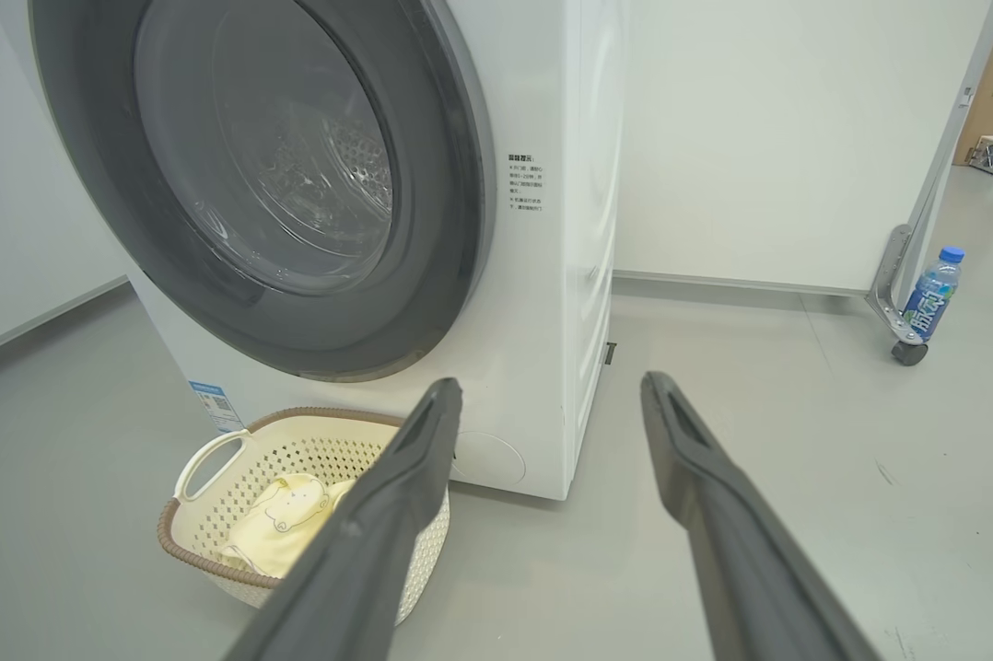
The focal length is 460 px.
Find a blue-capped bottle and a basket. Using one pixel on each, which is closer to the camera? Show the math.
Blue-capped bottle: pixel (937, 284), depth ≈ 88.8 cm
Basket: pixel (322, 443), depth ≈ 60.9 cm
Compare the depths: 60.9 < 88.8
Closer to the camera: basket
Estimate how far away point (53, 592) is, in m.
0.523
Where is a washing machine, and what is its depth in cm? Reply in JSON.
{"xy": [344, 153], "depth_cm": 46.4}
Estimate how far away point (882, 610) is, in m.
0.497
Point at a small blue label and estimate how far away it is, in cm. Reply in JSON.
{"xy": [212, 397], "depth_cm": 66.5}
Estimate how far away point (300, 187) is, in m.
0.499
